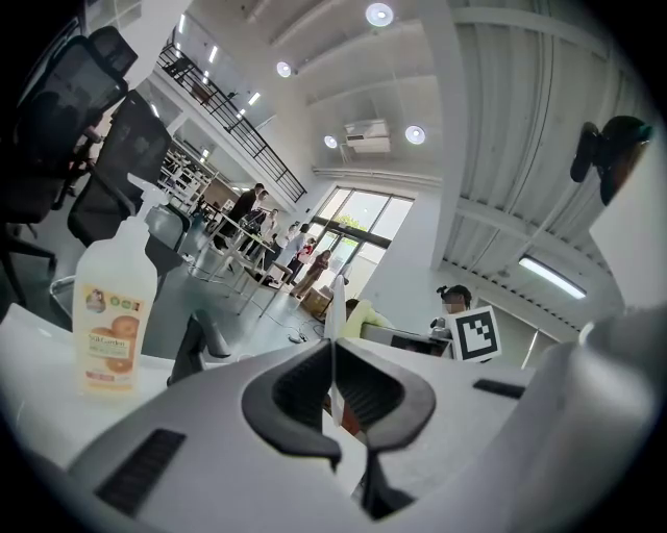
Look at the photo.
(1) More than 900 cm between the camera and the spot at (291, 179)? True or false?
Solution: false
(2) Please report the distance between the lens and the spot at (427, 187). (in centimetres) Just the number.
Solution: 396.1
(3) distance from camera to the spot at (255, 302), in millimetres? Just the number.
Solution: 2048
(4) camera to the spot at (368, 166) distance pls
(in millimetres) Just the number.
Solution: 4944
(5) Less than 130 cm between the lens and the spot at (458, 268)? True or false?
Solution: false
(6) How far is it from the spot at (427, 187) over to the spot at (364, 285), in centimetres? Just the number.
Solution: 344.8
